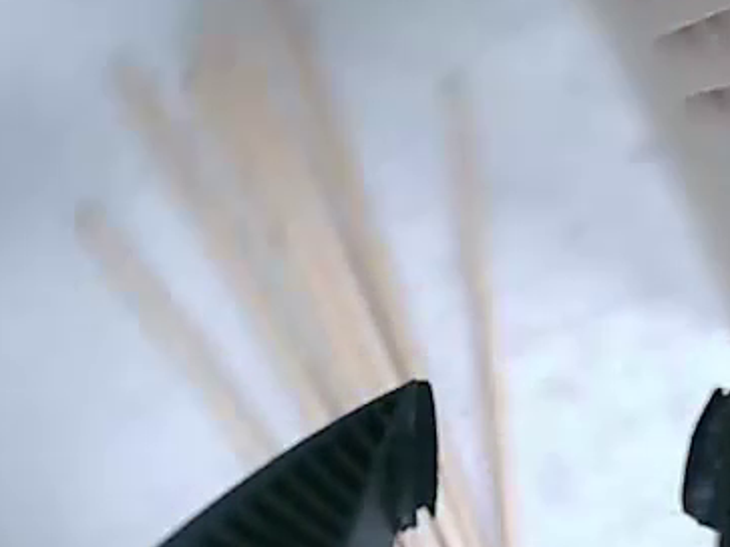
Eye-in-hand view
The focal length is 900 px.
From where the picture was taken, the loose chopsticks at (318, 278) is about 23 cm away.
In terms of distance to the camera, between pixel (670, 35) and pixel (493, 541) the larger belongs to pixel (493, 541).
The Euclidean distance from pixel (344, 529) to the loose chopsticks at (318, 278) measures 14 cm.
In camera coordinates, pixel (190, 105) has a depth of 23 cm.
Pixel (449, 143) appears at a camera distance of 23 cm.
